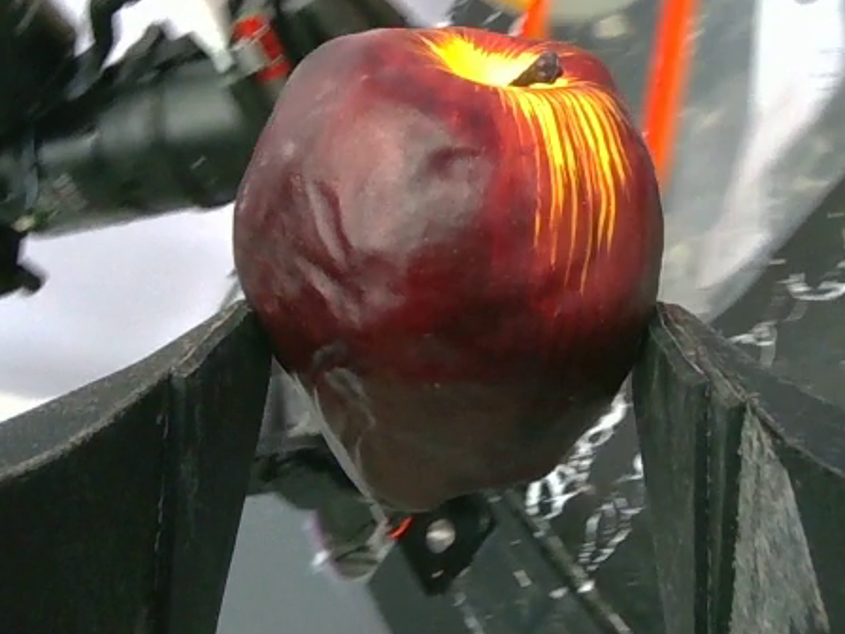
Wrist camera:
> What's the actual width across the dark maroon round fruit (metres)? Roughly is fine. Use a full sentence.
The real width of the dark maroon round fruit is roughly 0.06 meters.
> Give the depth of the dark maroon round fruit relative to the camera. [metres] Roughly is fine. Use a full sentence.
The dark maroon round fruit sits 0.11 meters from the camera.
